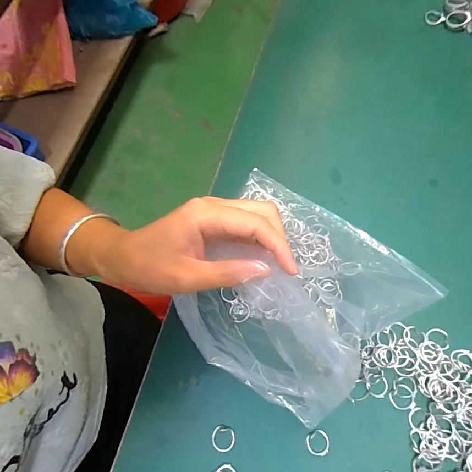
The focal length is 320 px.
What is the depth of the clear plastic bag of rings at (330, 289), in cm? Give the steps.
Edge pixels: (250, 171), (444, 296)
Physical size ≈ 20.6 cm
Size in the image = √((444 - 250)² + (296 - 171)²) = 231 px
Depth = focal length × physical size / size in the image = 320 × 20.6 / 231 = 28.5 cm
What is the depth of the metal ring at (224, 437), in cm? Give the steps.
Edge pixels: (223, 424), (223, 453)
Physical size ≈ 2.6 cm
Size in the image = 453 - 424 = 29 px
Depth = focal length × physical size / size in the image = 320 × 2.6 / 29 = 28.7 cm
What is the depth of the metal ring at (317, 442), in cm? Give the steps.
Edge pixels: (317, 429), (317, 457)
Physical size ≈ 2.5 cm
Size in the image = 457 - 429 = 28 px
Depth = focal length × physical size / size in the image = 320 × 2.5 / 28 = 28.6 cm
